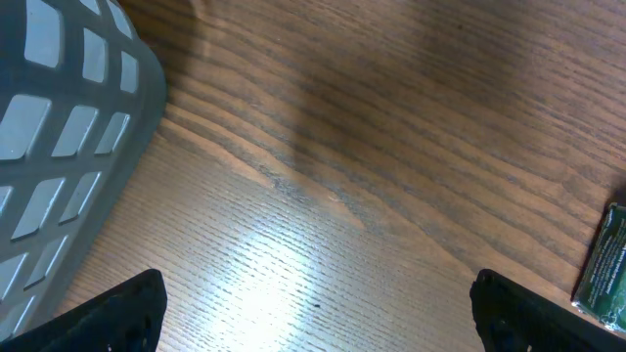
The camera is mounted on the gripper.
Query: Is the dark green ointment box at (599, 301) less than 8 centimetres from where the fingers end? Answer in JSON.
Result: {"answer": false}
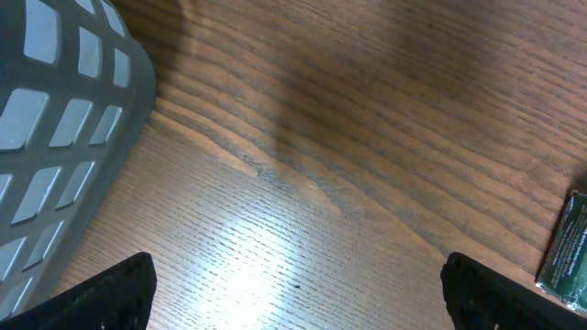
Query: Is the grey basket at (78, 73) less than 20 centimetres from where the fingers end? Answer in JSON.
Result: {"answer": true}
